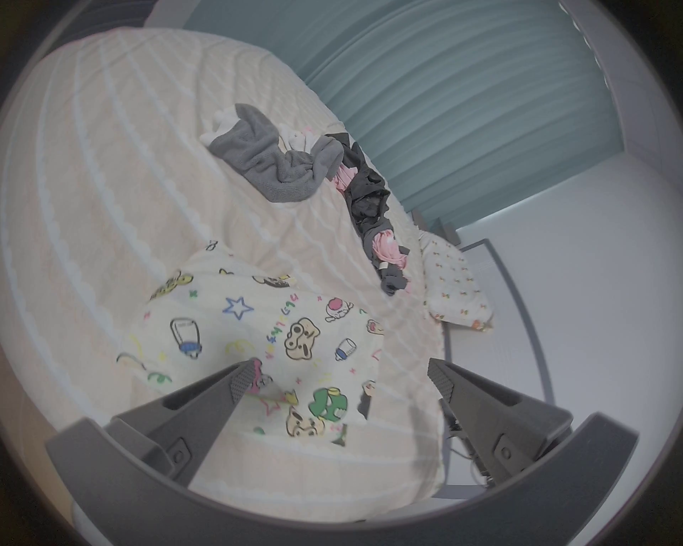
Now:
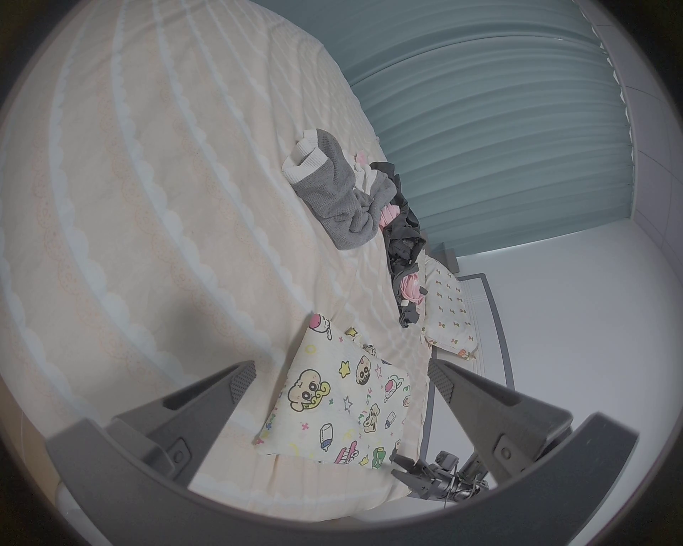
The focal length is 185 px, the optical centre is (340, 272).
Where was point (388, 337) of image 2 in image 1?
[360, 300]
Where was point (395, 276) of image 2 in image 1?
[364, 237]
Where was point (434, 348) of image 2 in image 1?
[444, 323]
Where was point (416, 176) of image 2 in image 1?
[393, 155]
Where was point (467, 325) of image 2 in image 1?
[476, 293]
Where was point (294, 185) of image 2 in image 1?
[208, 146]
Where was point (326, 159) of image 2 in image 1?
[238, 120]
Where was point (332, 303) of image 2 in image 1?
[259, 248]
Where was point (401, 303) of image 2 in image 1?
[380, 266]
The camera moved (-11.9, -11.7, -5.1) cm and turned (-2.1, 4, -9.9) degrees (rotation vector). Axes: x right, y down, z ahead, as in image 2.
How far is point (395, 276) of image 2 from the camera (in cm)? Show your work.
In image 1: (364, 237)
Lens distortion: small
Without the rotation = (364, 237) rotated by (2.1, -4, 9.9) degrees = (357, 234)
Shift in y = 234 - 276 = -42 px
Pixels from centre = 234 - 272 = -38 px
Depth = (focal length × move down - pixels from centre × move ahead) / shift = (185 × (-11.7) - (-38) × (-5.1)) / (-42) = (-2164.5 - 193.8) / (-42) = -2358.3 / (-42) = 56.2 cm
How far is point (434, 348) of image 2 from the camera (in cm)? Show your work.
In image 1: (444, 323)
Lens distortion: too large to triangulate
Depth ≈ 103.6 cm
